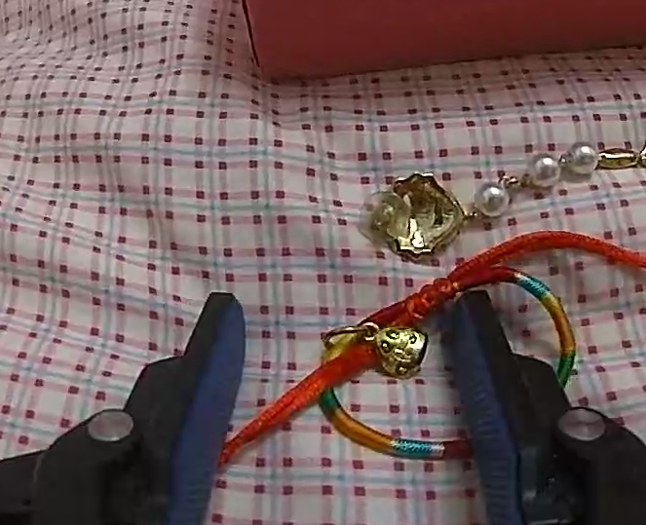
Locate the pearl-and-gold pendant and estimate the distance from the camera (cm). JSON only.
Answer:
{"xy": [489, 199], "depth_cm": 11.8}

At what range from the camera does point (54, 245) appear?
115mm

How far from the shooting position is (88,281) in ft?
0.366

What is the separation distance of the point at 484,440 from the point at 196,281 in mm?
61

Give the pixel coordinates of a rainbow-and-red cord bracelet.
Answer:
(509,296)

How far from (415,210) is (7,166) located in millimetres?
95

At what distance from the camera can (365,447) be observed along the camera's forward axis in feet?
0.320

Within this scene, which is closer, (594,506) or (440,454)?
(594,506)

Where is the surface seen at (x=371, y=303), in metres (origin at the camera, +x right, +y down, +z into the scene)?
(0.009, 0.008, 0.111)

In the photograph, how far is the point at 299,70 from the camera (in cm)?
13.7

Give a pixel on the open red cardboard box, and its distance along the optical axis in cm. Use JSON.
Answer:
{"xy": [596, 4], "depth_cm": 12.2}

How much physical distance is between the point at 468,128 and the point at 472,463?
72 mm

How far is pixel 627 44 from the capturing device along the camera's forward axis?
0.135 meters

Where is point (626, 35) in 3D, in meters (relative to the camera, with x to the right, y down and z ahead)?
(0.078, -0.056, 0.132)

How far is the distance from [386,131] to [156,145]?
2.03 inches

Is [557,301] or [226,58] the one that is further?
[226,58]

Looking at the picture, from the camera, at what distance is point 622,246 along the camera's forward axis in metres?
0.111

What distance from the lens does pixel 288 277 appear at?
11.5cm

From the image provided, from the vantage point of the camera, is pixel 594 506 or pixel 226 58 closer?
pixel 594 506

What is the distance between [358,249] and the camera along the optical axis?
4.60 inches
